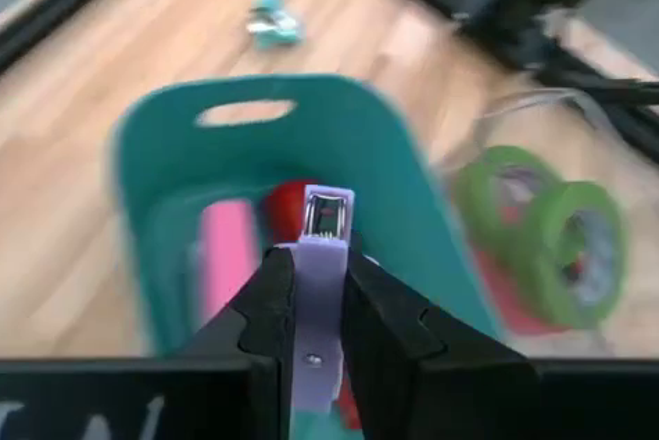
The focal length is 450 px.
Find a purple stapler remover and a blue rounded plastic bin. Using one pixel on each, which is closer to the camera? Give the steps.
Purple stapler remover: at (323, 240), depth ≈ 9.8 cm
Blue rounded plastic bin: at (187, 164), depth ≈ 31.4 cm
Compare the depths: 9.8 < 31.4
Closer: purple stapler remover
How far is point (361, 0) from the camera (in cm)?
51.8
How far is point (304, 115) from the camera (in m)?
0.309
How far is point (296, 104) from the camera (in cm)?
30.0
